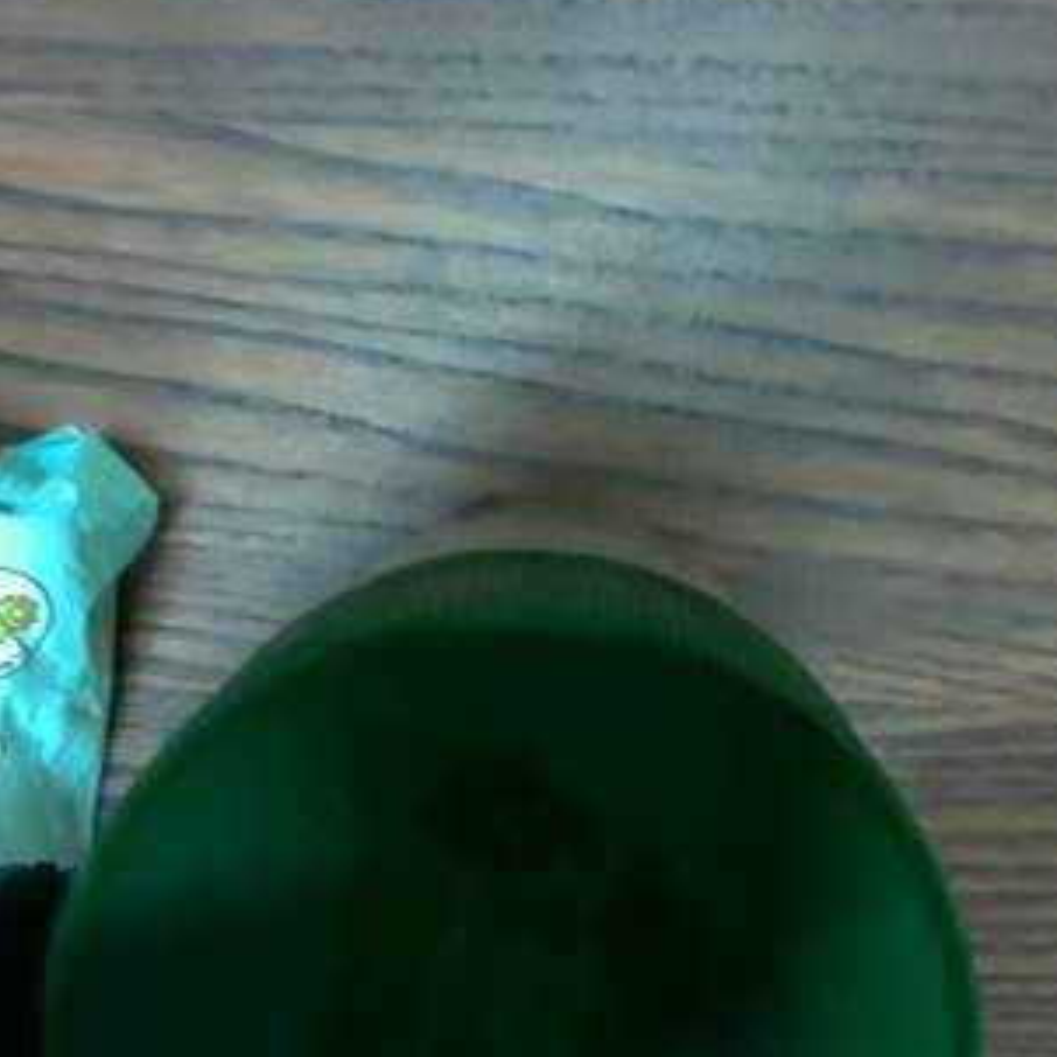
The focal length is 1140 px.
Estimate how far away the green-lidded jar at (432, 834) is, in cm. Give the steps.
Physical size ~ 5.7 cm
Endpoints: (106, 834), (918, 834)
Size in the image = 918 - 106 = 812 px
Distance = focal length * physical size / size in the image = 1140 * 5.7 / 812 = 8.0 cm
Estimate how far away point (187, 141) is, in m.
0.152
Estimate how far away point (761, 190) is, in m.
0.155
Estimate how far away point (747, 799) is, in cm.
8.0
